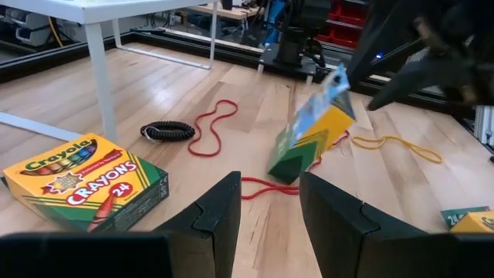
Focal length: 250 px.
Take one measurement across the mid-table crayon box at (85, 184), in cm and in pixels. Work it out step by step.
Real size: about 10.2 cm
Edge pixels: (33, 156), (143, 215)
Apparent size = sqrt((143 - 33)^2 + (215 - 156)^2) = 125 px
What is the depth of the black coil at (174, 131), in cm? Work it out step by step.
Real size: about 6.0 cm
Edge pixels: (140, 131), (194, 131)
Apparent size = 194 - 140 = 54 px
Depth = focal length * real size / apparent size = 250 * 6.0 / 54 = 27.8 cm
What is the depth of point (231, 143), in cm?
30.7
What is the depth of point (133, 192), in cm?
18.5
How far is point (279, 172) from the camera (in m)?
0.26
